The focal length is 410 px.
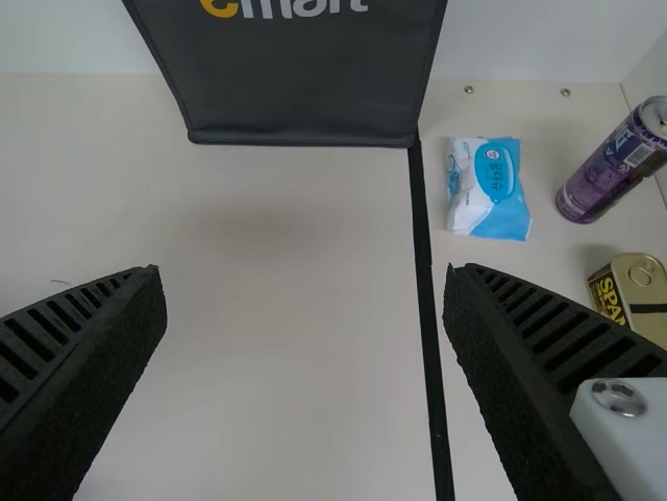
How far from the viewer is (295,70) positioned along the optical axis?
42.9cm

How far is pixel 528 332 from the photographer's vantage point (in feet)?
0.28

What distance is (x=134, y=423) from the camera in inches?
15.55

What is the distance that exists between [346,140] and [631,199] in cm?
37.1

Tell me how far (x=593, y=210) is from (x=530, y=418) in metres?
0.48

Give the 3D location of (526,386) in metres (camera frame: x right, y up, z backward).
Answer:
(0.034, -0.024, -0.071)

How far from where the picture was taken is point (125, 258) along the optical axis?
1.532 ft

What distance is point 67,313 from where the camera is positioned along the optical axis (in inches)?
3.40

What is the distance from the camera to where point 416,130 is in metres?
0.55

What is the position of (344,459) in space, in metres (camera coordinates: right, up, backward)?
(0.010, -0.198, -0.386)

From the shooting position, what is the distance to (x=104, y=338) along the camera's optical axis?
0.271 feet

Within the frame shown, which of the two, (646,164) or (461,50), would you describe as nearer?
(646,164)

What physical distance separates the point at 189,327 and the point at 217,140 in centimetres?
24.0

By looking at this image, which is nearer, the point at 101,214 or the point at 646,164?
the point at 646,164

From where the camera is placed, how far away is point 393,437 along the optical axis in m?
0.39

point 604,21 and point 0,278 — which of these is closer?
point 0,278

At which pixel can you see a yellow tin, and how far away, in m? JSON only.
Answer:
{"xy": [635, 293], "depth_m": 0.412}

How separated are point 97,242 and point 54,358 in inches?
18.07
